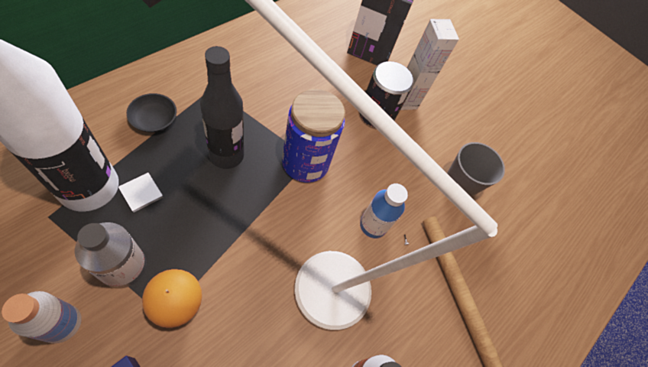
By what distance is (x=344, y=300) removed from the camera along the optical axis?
1.915ft

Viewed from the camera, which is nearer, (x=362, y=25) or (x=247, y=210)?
(x=247, y=210)

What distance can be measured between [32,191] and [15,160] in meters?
0.064

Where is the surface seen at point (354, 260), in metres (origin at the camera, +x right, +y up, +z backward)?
(0.047, -0.121, -0.617)

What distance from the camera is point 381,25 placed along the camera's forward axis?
2.503 feet

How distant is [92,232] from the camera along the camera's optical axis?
458mm

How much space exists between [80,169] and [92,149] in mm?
30

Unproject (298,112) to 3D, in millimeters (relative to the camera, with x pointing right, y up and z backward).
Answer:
(-37, 101, -562)

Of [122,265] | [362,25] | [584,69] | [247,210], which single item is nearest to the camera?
[122,265]

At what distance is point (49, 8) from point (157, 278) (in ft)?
2.133

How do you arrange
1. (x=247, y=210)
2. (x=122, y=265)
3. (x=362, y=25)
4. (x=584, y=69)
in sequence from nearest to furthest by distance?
(x=122, y=265)
(x=247, y=210)
(x=362, y=25)
(x=584, y=69)

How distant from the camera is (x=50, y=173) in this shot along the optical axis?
0.494 metres

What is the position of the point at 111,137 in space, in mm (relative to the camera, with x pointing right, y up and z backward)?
(-360, 78, -664)

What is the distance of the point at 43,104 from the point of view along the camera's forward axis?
1.352 ft

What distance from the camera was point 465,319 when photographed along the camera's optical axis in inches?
23.87

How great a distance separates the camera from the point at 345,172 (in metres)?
0.709

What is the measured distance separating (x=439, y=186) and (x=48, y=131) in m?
0.425

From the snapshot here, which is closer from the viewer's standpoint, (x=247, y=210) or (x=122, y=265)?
(x=122, y=265)

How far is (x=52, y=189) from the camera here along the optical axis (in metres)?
0.535

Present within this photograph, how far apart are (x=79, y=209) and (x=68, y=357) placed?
20.7 cm

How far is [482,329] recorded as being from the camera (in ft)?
1.938

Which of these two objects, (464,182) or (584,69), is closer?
(464,182)
